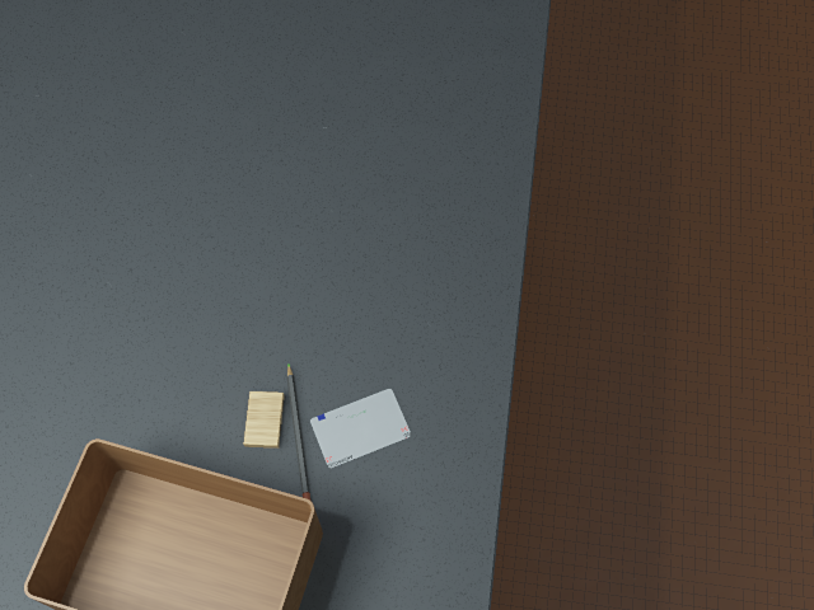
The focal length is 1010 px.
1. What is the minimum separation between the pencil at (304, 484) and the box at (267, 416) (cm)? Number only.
0.5
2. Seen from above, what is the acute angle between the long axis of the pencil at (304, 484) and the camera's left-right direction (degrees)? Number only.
80
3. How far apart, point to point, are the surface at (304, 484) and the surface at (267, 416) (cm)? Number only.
7.7
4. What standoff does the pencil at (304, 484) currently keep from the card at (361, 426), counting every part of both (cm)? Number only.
1.0
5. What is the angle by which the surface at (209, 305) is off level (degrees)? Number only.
0
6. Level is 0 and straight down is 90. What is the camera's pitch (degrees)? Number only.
65
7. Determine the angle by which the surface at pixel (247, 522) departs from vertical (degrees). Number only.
90
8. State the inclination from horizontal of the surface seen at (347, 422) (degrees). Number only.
0
